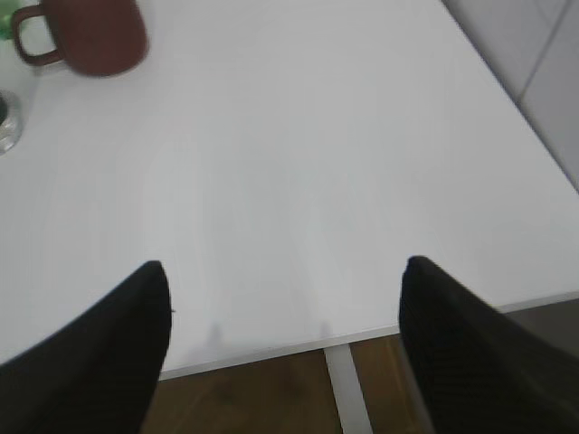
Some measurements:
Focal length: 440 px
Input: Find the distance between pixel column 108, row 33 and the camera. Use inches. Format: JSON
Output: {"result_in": 14.4}
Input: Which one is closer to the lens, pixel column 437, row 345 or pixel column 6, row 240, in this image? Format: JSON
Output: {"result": "pixel column 437, row 345"}
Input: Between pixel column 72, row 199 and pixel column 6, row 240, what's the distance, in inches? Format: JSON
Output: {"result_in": 2.0}
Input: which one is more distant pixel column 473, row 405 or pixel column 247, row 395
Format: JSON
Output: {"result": "pixel column 247, row 395"}
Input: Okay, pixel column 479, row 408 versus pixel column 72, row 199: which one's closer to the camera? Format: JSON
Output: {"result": "pixel column 479, row 408"}
